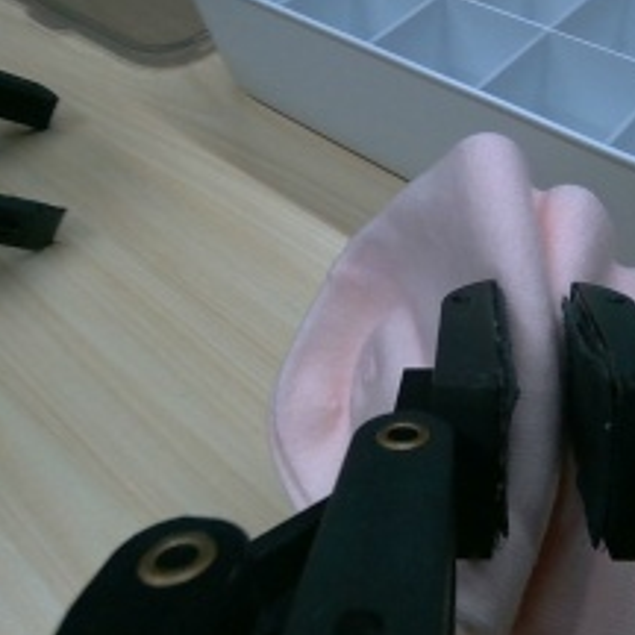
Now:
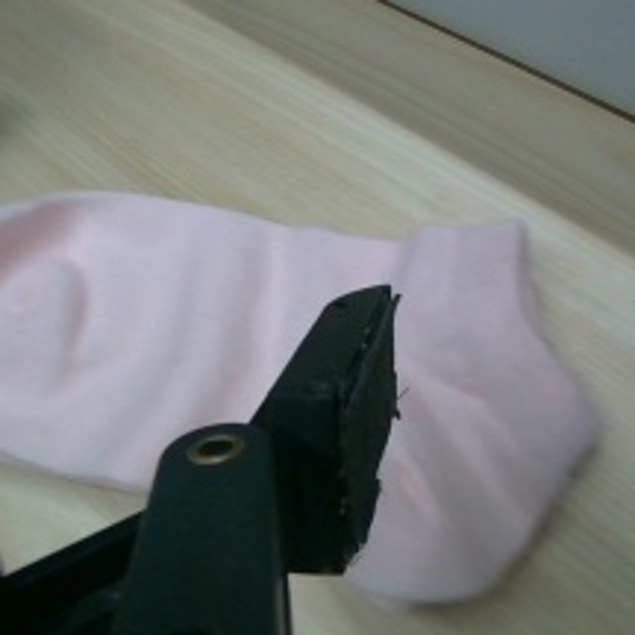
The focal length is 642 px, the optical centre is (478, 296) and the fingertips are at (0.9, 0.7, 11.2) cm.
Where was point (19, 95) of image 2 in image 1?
[80, 218]
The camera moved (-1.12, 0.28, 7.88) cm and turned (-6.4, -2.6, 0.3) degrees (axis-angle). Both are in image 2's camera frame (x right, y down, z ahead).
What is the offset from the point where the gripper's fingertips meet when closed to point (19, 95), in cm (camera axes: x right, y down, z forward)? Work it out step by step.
Match in image 1: (80, 218)
Lens distortion: small
Without the rotation = (80, 218) rotated by (6.4, 2.6, -0.3) degrees = (111, 149)
Parallax in x = 111 - 19 = 92 px
Pixels from centre = 111 - 478 = -367 px
Depth = (focal length × move right - pixels from centre × move ahead) / parallax = (642 × (-1.12) - (-367) × 7.88) / 92 = (-719.04 - (-2891.96)) / 92 = 2172.92 / 92 = 23.6 cm
Right of the camera ≈ -17.1 cm
Down from the camera ≈ -7.5 cm
From the fingertips = (right, down, depth) - fingertips = (-17.1, -7.5, 23.6) - (0.9, 0.7, 11.2) = (-18.0, -8.2, 12.4) cm
Would the fingertips close on that exact spot? no
